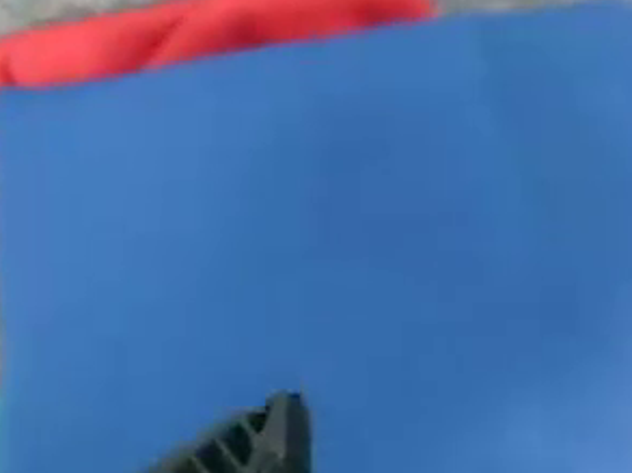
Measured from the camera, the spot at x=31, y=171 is 18.3 cm away.
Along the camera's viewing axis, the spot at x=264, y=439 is 12.0 cm out.
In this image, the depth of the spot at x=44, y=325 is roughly 18.0 cm.
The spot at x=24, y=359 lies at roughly 17.9 cm from the camera.
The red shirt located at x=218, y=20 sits 24.4 cm from the camera.
